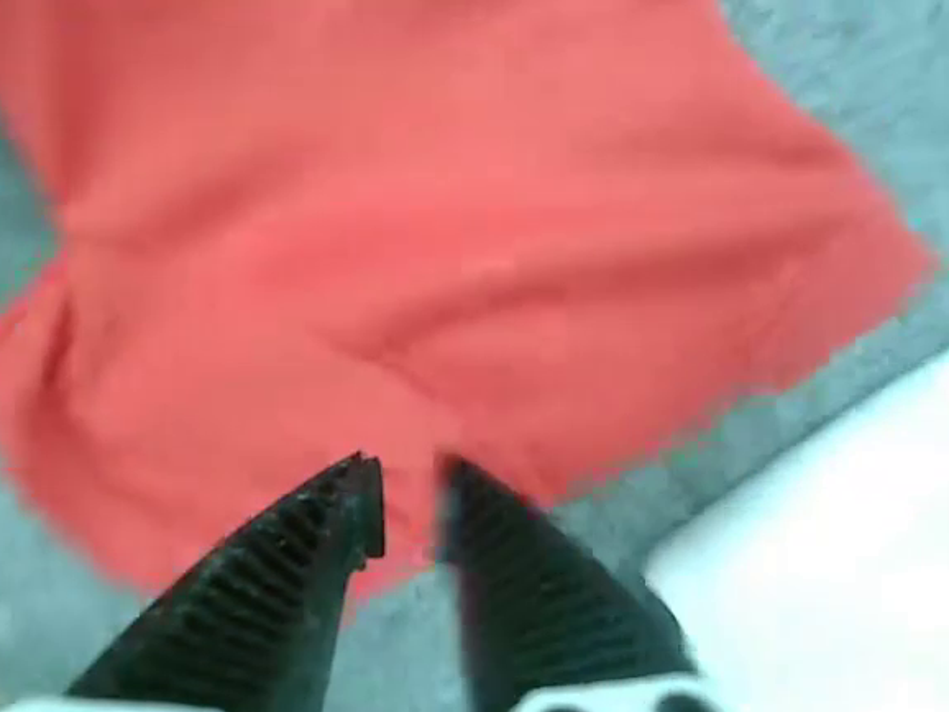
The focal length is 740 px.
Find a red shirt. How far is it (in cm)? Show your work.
Position in the image: (404, 225)
Edge pixels: (23, 296), (907, 296)
Size in the image = 907 - 23 = 884 px
True size ≈ 24.5 cm
Distance = focal length × true size / size in the image = 740 × 24.5 / 884 = 20.5 cm
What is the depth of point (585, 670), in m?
0.085
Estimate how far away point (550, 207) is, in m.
0.196
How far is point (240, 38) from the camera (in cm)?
17.2
